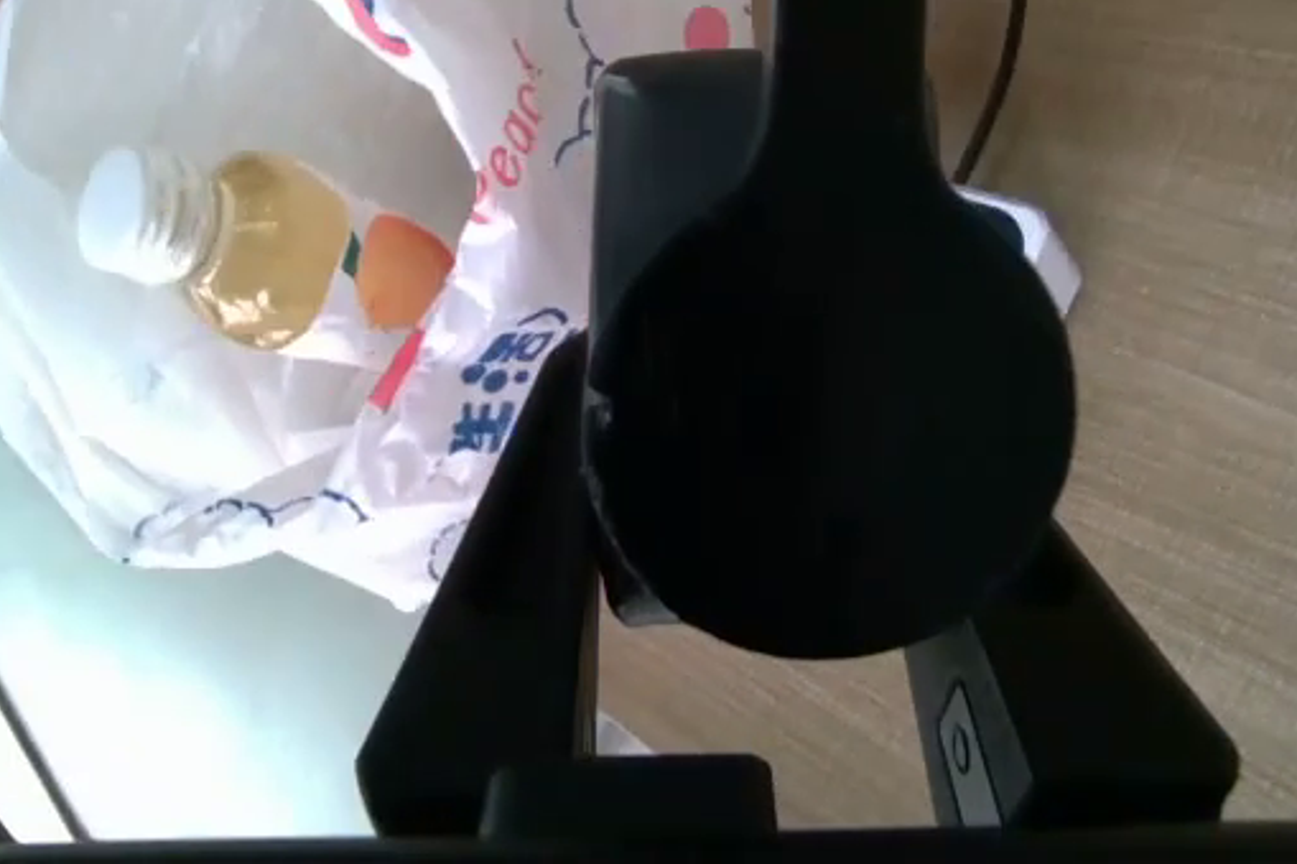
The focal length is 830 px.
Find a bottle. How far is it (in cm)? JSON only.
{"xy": [307, 273], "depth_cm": 26.2}
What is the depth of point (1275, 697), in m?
0.223
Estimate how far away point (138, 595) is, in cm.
175.7
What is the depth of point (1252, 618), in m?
0.228
